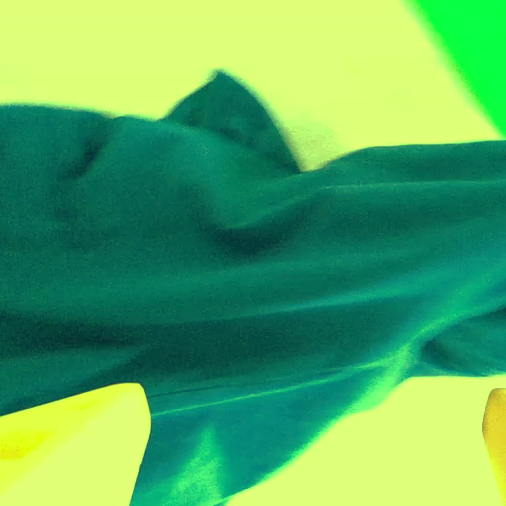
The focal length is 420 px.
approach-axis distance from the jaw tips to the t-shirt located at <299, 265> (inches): 4
